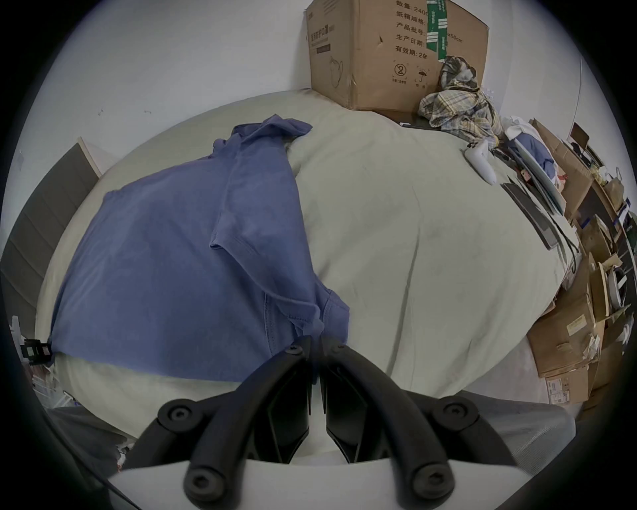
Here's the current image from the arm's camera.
From the camera, how far is the spot at x=424, y=214?
[A] 4.9 cm
[B] 10.0 cm
[C] 41.5 cm
[D] 20.4 cm
D
I'd like to know the distance between the spot at x=434, y=218 and the spot at x=204, y=321.
[A] 43.1 cm
[B] 26.9 cm
B
i need the depth for the spot at x=434, y=218
[A] 10.5 cm
[B] 20.2 cm
[C] 5.5 cm
B
which of the spot at x=204, y=321 and the spot at x=406, y=204 does the camera see from farther away
[A] the spot at x=406, y=204
[B] the spot at x=204, y=321
A
What is the range offset of the spot at x=261, y=95 behind the spot at x=188, y=327?
[A] 12.3 cm
[B] 6.4 cm
[C] 45.0 cm
[D] 23.5 cm
C
How far off is the spot at x=462, y=240 from whoever took this picture?
[A] 19.1 cm
[B] 39.0 cm
A
